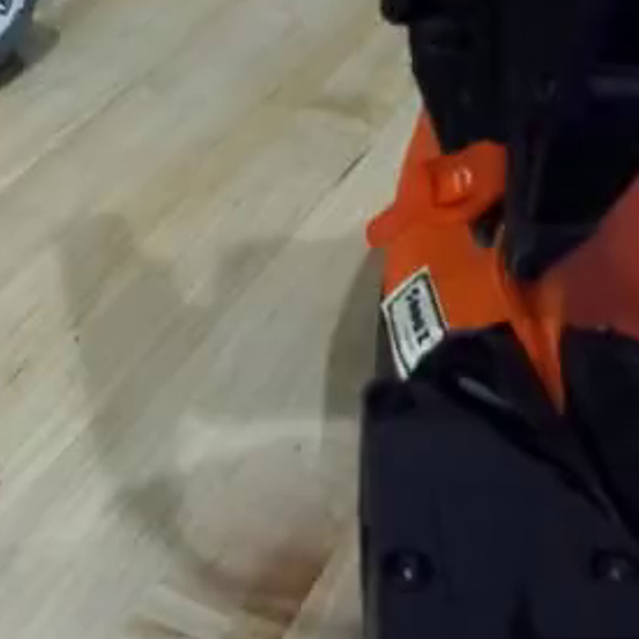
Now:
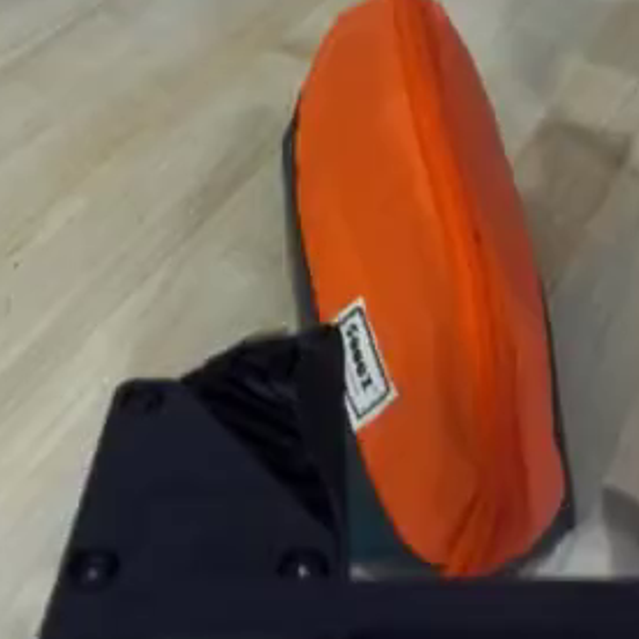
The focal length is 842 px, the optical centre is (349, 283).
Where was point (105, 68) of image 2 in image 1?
[148, 139]
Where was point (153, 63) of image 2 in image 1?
[194, 130]
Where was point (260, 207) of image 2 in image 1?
[304, 263]
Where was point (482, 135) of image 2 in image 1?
hidden
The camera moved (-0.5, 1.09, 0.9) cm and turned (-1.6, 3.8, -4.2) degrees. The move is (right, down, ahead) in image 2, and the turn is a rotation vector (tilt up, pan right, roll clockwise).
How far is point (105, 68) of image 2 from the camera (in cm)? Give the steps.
In image 1: (148, 139)
Lens distortion: small
Without the rotation = (148, 139) rotated by (1.6, -3.8, 4.2) degrees = (99, 95)
Parallax in y = 95 - 68 = 27 px
Pixels from centre = 95 - 283 = -188 px
Depth = (focal length * move down - pixels from centre * move ahead) / parallax = (842 * 1.09 - (-188) * 0.9) / 27 = (917.78 - (-169.2)) / 27 = 1086.98 / 27 = 40.3 cm
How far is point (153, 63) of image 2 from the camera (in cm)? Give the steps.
In image 1: (194, 130)
Lens distortion: small
Without the rotation = (194, 130) rotated by (1.6, -3.8, 4.2) degrees = (147, 90)
Parallax in y = 90 - 63 = 27 px
Pixels from centre = 90 - 283 = -193 px
Depth = (focal length * move down - pixels from centre * move ahead) / parallax = (842 * 1.09 - (-193) * 0.9) / 27 = (917.78 - (-173.7)) / 27 = 1091.48 / 27 = 40.4 cm
